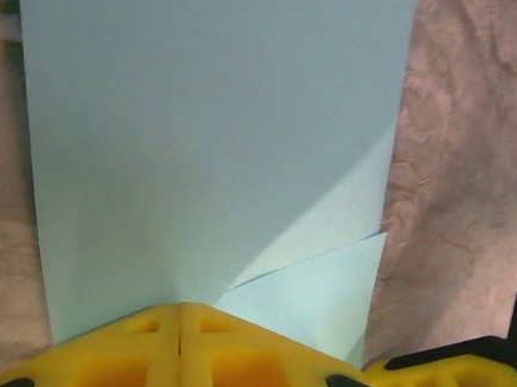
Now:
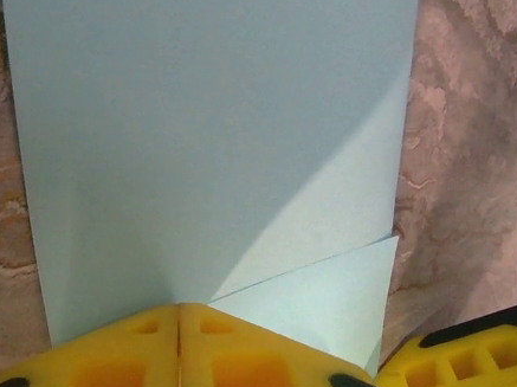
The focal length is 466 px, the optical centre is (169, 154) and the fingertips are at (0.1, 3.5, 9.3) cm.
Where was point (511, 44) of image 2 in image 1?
[505, 74]
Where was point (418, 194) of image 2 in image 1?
[419, 189]
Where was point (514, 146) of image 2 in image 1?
[495, 170]
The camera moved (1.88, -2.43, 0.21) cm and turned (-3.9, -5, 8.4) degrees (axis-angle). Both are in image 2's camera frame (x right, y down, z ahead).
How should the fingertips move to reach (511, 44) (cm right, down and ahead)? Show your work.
Same point in image 1: (505, 74)
Lens distortion: small
Corrected for the turn = (505, 74) rotated by (3.9, 5, -8.4) degrees = (559, -22)
Disparity in y = -22 - 44 = -66 px
Pixels from centre = -22 - 154 = -176 px
Depth = (focal length * move down - pixels from centre * move ahead) / disparity = (466 * (-2.43) - (-176) * 0.21) / (-66) = (-1132.38 - (-36.96)) / (-66) = -1095.42 / (-66) = 16.6 cm
Right of the camera: about 12.4 cm
Down from the camera: about -4.0 cm
Offset = (right, down, depth) - fingertips = (12.4, -4.0, 16.6) - (0.1, 3.5, 9.3) = (12.3, -7.5, 7.3) cm
If I closed now, would that point be between the fingertips? no
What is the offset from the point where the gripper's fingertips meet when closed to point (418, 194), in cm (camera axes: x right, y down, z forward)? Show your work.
Same point in image 1: (419, 189)
Lens distortion: small
Corrected for the turn = (419, 189) rotated by (3.9, 5, -8.4) degrees = (474, 116)
Disparity in y = 116 - 194 = -78 px
Pixels from centre = 116 - 154 = -38 px
Depth = (focal length * move down - pixels from centre * move ahead) / disparity = (466 * (-2.43) - (-38) * 0.21) / (-78) = (-1132.38 - (-7.98)) / (-78) = -1124.4 / (-78) = 14.4 cm
Right of the camera = (x - centre x) * depth / focal length = (418 - 169) * 14.4 / 466 = 7.7 cm
Down from the camera = (y - centre y) * depth / focal length = (194 - 154) * 14.4 / 466 = 1.2 cm
Offset = (right, down, depth) - fingertips = (7.7, 1.2, 14.4) - (0.1, 3.5, 9.3) = (7.6, -2.3, 5.1) cm
If I closed now, would that point be between the fingertips? no
